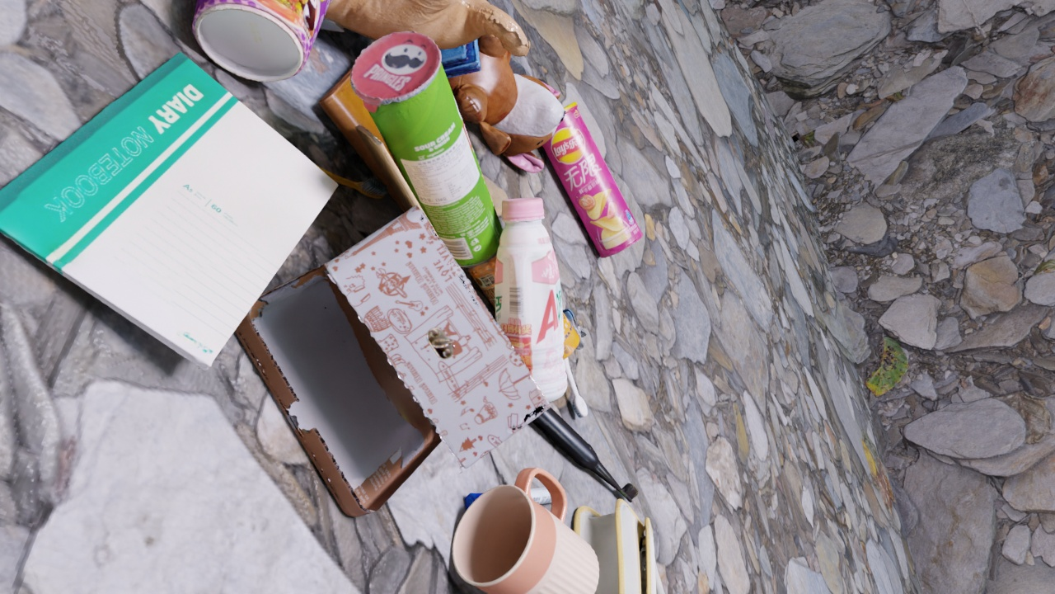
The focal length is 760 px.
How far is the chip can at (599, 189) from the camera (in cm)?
105.8
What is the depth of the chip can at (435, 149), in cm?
66.4
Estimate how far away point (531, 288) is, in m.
0.707
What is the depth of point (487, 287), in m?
0.776
